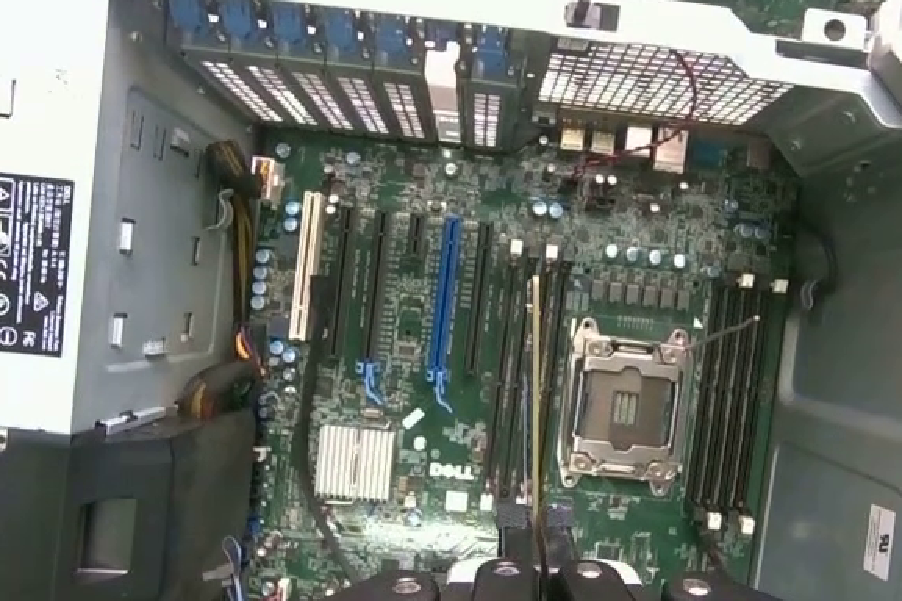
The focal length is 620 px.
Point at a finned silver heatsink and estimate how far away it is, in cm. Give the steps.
Position in the image: (355, 454)
Opposite edges: (318, 460), (391, 467)
Span in pixels = √((391 - 318)² + (467 - 460)²) = 73 px
Real span ≈ 4.3 cm
Depth = focal length · real span / span in pixels = 620 · 4.3 / 73 = 36.5 cm
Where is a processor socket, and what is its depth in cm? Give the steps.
Position in the image: (626, 390)
Opposite edges: (617, 477), (633, 340)
Span in pixels = √((633 - 617)² + (477 - 340)²) = 138 px
Real span ≈ 8.3 cm
Depth = focal length · real span / span in pixels = 620 · 8.3 / 138 = 37.3 cm
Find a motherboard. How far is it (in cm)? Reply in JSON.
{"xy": [552, 313], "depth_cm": 37.0}
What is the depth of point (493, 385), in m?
0.371
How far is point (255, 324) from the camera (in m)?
0.356
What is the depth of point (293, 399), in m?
0.370
